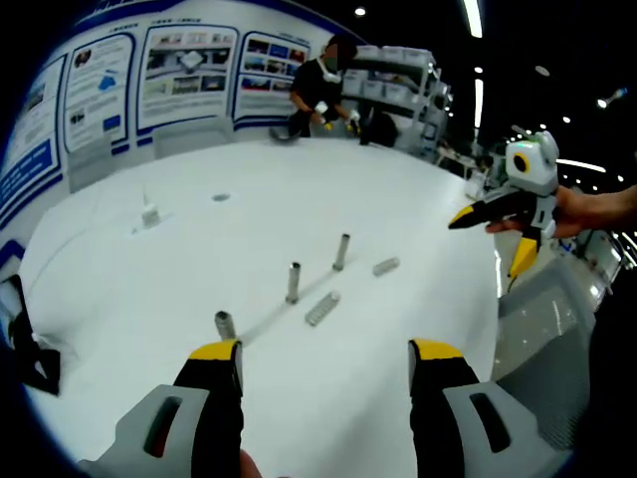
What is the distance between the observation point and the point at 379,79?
9.164ft

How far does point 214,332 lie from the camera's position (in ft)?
0.635

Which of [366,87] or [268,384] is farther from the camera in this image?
[366,87]

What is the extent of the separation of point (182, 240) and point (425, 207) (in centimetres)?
63.4

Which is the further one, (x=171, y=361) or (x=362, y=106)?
(x=362, y=106)

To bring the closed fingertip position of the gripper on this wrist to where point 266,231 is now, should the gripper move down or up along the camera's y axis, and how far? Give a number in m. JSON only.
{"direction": "up", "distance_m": 0.080}

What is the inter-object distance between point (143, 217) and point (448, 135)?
6.025m

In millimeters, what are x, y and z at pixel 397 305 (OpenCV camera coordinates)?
(103, 84, 268)

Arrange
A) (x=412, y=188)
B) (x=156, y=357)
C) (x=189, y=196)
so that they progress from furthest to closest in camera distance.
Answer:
1. (x=412, y=188)
2. (x=189, y=196)
3. (x=156, y=357)

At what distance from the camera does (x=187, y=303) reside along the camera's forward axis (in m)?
0.212

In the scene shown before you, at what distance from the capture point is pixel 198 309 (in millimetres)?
210

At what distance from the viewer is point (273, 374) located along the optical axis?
0.171 meters

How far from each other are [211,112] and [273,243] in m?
2.045

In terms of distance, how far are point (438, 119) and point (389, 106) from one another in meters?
1.228

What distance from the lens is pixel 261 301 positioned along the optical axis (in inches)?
9.47

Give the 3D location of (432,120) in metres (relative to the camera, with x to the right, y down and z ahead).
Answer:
(1.729, -1.921, 2.570)

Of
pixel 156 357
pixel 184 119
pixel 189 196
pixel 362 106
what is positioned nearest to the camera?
pixel 156 357

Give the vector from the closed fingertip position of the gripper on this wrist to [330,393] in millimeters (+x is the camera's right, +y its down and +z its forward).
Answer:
(5, 83, 48)

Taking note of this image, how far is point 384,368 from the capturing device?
0.190 metres

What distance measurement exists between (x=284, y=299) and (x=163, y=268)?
186 millimetres

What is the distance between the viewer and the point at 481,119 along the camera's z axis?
12.246ft

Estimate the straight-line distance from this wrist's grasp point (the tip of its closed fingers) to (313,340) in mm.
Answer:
106

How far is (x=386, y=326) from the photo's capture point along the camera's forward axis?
23.8 cm

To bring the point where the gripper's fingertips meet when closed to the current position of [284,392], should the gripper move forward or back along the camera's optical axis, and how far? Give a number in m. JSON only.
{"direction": "forward", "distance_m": 0.042}

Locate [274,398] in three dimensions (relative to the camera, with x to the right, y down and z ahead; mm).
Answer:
(-43, 141, 151)

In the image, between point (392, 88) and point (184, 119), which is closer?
point (184, 119)

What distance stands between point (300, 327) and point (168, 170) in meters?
0.691
